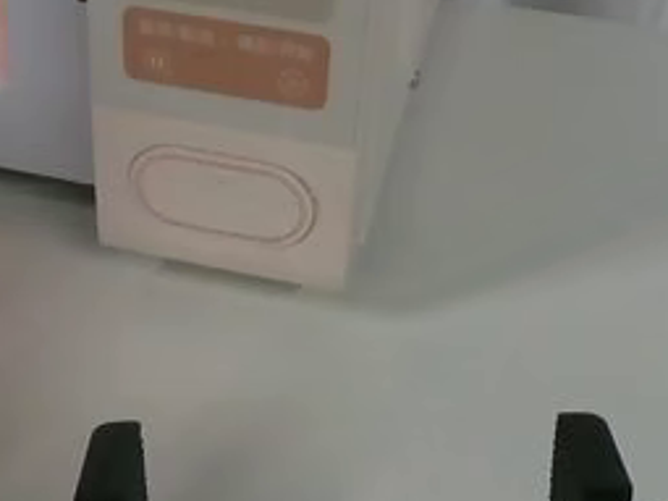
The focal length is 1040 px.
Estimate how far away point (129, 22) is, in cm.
28.5
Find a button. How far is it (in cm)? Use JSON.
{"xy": [210, 192], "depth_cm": 30.7}
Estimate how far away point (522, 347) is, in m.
0.321
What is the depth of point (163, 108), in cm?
29.6
